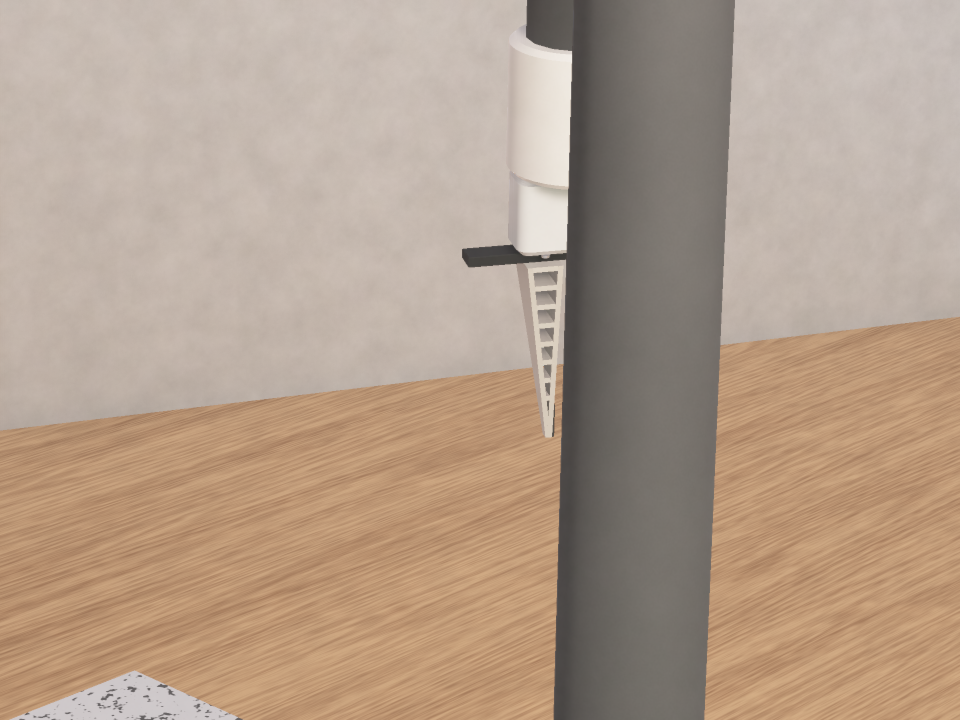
Say the depth of the surface at (505, 308).
4.17 m from the camera.
Could you figure out which of the surface at (422, 577) and the surface at (157, 365) is farther away?
The surface at (157, 365) is farther.
Camera-to-surface at (493, 236) range?
The surface at (493, 236) sits about 4.12 m away.
Quick one: the surface at (509, 458) nearer the lens than the surface at (632, 606)? Reply YES or NO.
NO
Based on this photo, what's the distance between the surface at (157, 365) and the surface at (493, 236)?
I'd say 0.58 m.
Can you estimate how far the surface at (422, 577) is from the surface at (505, 308)?
About 0.88 m apart.
